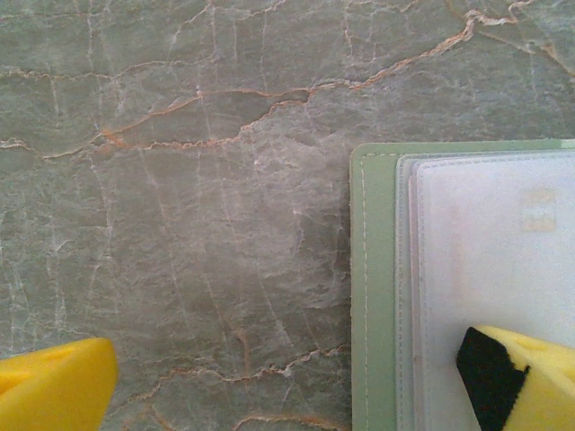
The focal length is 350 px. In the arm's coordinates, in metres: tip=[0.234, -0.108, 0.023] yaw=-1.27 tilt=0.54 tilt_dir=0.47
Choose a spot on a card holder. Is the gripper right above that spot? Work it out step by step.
Card holder: at (373, 296)
Spot straight below the gripper: (293, 331)
Error right in the picture ~ 0.024 m
Error up in the picture ~ 0.011 m
Picture right, in the arm's axes = (cos(yaw), sin(yaw)) = (cos(-1.27), sin(-1.27)) = (0.296, -0.955)
Picture up, in the arm's axes = (-sin(yaw), cos(yaw)) = (0.955, 0.296)
Move = error right * picture right + error up * picture up = 0.024 * (0.296, -0.955) + 0.011 * (0.955, 0.296) = (0.018, -0.020) m
Target = tip + move = (0.234, -0.108) + (0.018, -0.020) = (0.252, -0.128) m
Distance to move = sqrt(0.018**2 + (-0.020)**2) = 0.027 m
Lined up (within 0.02 m)? 0.027 >= 0.02, so no
